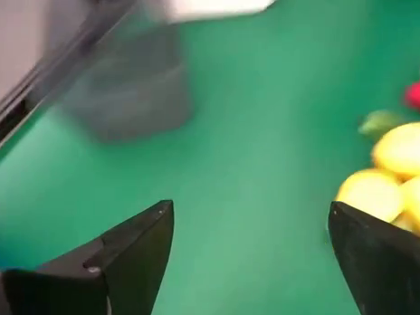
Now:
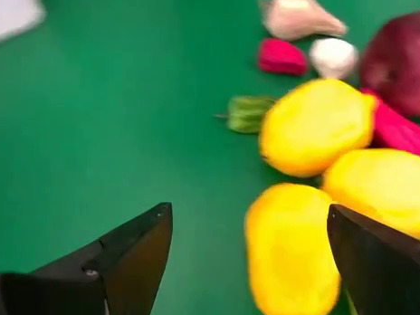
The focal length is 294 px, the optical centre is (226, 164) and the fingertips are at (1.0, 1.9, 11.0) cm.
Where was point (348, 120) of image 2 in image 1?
out of view
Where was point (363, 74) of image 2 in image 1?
out of view
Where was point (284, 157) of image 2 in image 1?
[383, 162]
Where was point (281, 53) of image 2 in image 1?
out of view
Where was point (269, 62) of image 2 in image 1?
[409, 99]
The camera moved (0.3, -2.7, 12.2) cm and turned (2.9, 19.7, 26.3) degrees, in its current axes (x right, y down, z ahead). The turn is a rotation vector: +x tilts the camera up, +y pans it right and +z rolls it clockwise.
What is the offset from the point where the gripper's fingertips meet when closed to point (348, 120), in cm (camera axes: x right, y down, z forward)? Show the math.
In image 1: out of view, so can't triangulate
Estimated depth ≈ 16.6 cm
Right of the camera = (x - centre x) * depth / focal length = (348 - 226) * 16.6 / 294 = 6.9 cm
Down from the camera = (y - centre y) * depth / focal length = (120 - 164) * 16.6 / 294 = -2.5 cm
From the fingertips = (right, down, depth) - fingertips = (6.9, -2.5, 16.6) - (1.0, 1.9, 11.0) = (5.9, -4.4, 5.6) cm
Is that point where the fingertips would close? no
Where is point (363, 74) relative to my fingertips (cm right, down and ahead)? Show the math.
In image 1: out of view, so can't triangulate
Estimated depth ≈ 20.6 cm
Right of the camera = (x - centre x) * depth / focal length = (363 - 226) * 20.6 / 294 = 9.6 cm
Down from the camera = (y - centre y) * depth / focal length = (74 - 164) * 20.6 / 294 = -6.3 cm
From the fingertips = (right, down, depth) - fingertips = (9.6, -6.3, 20.6) - (1.0, 1.9, 11.0) = (8.6, -8.2, 9.6) cm
Is that point where the fingertips would close? no
